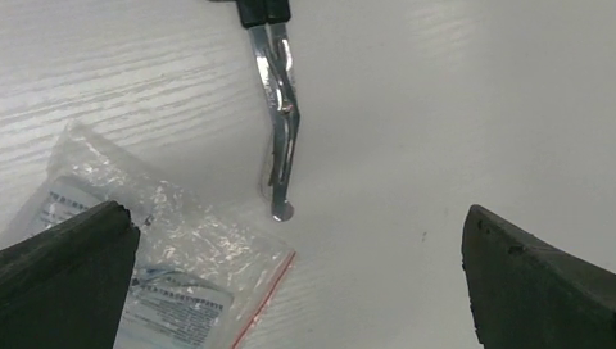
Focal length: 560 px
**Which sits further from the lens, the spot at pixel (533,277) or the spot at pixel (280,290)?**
The spot at pixel (280,290).

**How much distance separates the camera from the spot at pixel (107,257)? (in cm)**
About 13.1 cm.

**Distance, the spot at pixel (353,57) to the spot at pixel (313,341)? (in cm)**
About 15.0 cm.

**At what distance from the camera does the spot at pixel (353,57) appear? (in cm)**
About 29.0 cm.

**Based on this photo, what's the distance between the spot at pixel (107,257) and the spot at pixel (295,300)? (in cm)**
About 17.0 cm.

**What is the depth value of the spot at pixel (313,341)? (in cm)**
About 29.3 cm.

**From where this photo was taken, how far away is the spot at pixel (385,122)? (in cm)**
About 29.7 cm.

